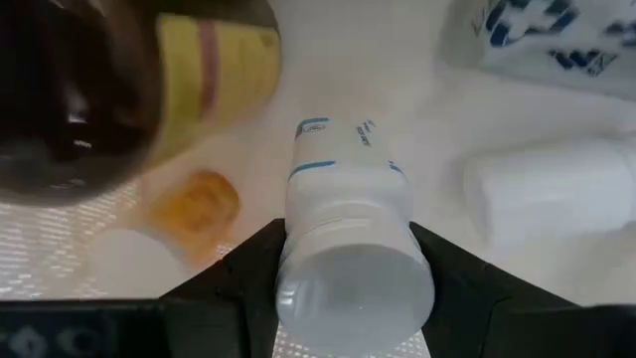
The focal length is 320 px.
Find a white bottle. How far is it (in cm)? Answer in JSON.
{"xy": [356, 292], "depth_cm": 7.5}
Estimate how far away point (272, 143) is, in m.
0.170
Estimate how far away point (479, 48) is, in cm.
13.4
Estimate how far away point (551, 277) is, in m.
0.174
